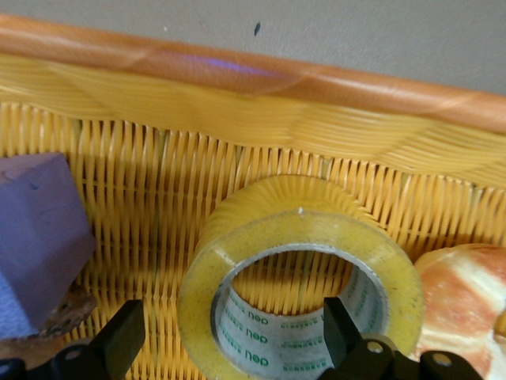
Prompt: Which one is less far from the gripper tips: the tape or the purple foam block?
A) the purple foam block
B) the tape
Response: B) the tape

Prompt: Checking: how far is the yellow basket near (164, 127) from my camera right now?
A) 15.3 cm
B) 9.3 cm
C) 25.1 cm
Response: A) 15.3 cm

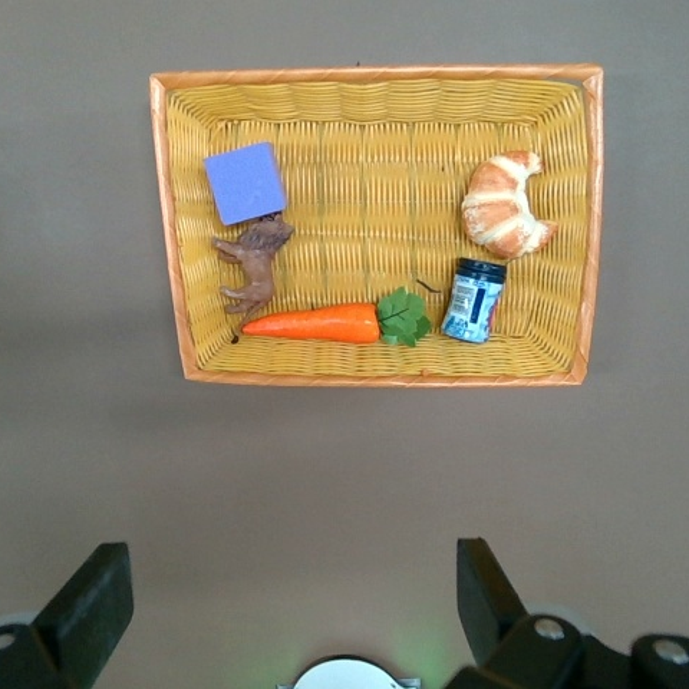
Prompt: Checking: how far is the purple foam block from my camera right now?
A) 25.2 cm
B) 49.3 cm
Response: B) 49.3 cm

